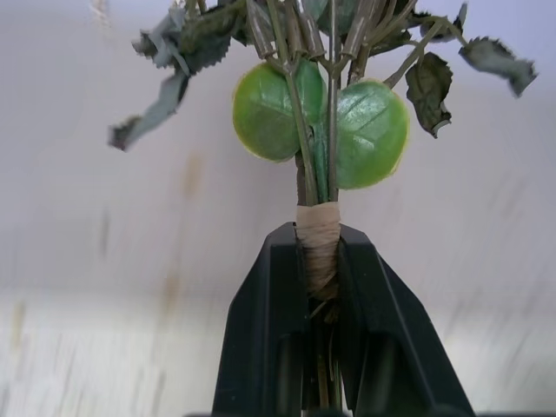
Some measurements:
1. Let me know the depth of the spot at (282, 54).
I'd estimate 8.2 centimeters.
2. Depth of the spot at (195, 17) from the viewer?
I'd estimate 9.0 centimeters.
3. Camera distance of the spot at (200, 225)?
Estimated at 24.8 centimeters.
4. For the spot at (197, 327) and the spot at (321, 157), whose distance to the camera is larger?
My answer is the spot at (197, 327).
5. Say the depth of the spot at (279, 18).
Somewhere near 8.2 centimeters.
6. How far is it from the spot at (282, 54) over to the spot at (279, 18)?
0.9 centimeters
7. Report the depth value at the spot at (301, 222).
Maybe 8.4 centimeters.
